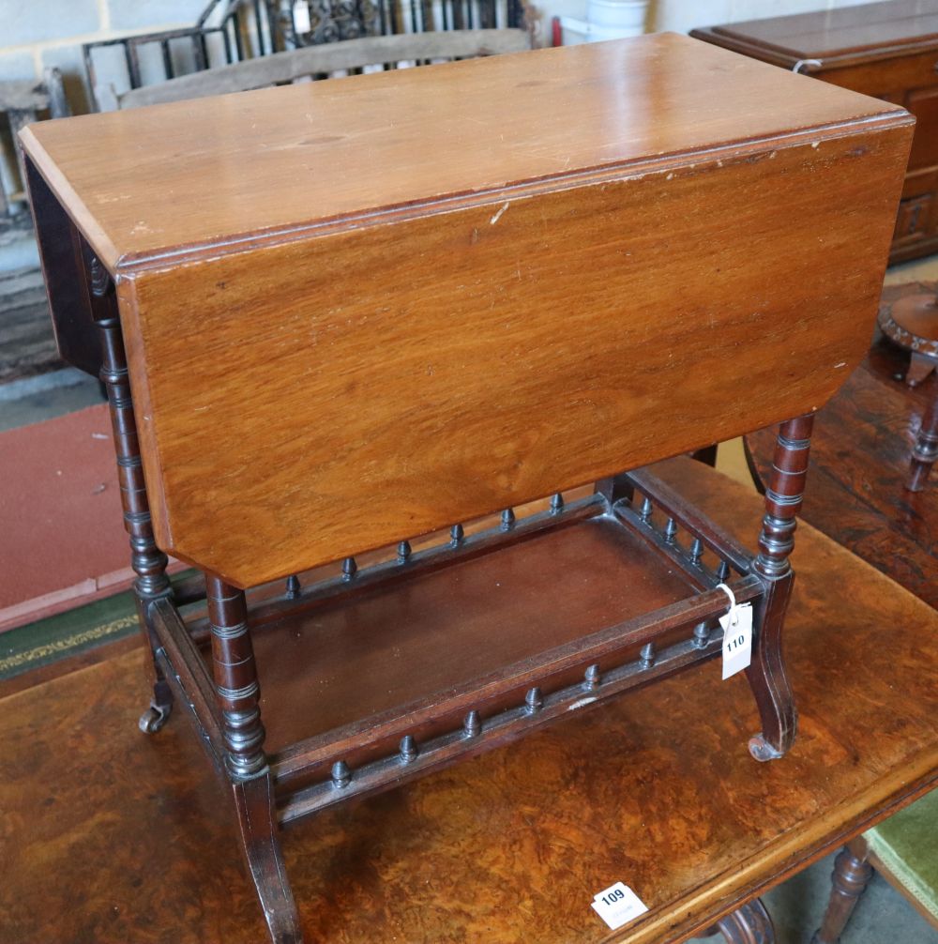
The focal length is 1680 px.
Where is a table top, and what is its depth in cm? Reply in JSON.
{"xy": [412, 140], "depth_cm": 133.2}
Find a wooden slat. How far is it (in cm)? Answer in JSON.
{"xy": [521, 678], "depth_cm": 143.6}
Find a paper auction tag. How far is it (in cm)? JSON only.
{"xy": [736, 635], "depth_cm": 155.3}
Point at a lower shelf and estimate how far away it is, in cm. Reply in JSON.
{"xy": [471, 638], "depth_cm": 161.1}
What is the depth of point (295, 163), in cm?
128.6
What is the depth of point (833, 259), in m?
1.392
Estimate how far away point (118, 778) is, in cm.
159.1
